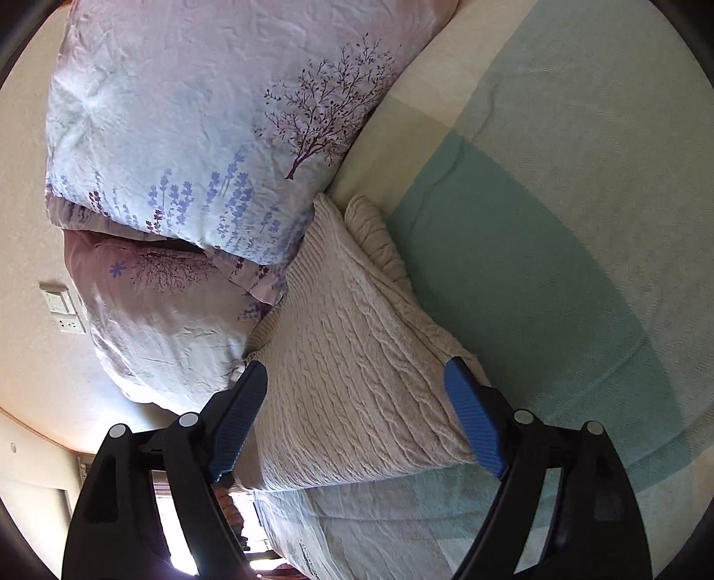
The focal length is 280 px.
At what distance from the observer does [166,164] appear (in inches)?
6.98

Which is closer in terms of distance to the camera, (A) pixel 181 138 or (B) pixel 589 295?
(B) pixel 589 295

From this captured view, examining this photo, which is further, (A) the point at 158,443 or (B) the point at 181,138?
(B) the point at 181,138

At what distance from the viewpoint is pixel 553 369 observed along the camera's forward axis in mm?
86

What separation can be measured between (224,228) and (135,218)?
0.352 ft

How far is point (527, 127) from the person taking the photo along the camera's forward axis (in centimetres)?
9.5

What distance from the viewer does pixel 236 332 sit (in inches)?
15.29

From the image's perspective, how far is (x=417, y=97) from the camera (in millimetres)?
156

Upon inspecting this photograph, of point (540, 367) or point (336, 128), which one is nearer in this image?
point (540, 367)

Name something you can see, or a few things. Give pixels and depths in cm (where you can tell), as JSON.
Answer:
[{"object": "sweater", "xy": [357, 379]}, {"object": "bedspread", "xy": [558, 223], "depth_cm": 8.7}, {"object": "pillows", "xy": [201, 134], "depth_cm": 16.6}]

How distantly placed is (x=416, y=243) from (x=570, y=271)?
9.2 cm

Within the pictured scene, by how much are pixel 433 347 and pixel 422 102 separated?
0.526ft

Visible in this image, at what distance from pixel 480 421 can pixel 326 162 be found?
22.4cm

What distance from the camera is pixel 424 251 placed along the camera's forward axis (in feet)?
0.50

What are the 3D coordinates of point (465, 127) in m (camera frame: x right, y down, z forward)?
(0.064, -0.094, 0.127)

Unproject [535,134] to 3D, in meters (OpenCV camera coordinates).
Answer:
(0.086, -0.074, 0.091)

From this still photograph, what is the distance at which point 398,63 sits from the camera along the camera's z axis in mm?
161

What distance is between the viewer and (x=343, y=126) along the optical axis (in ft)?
0.65
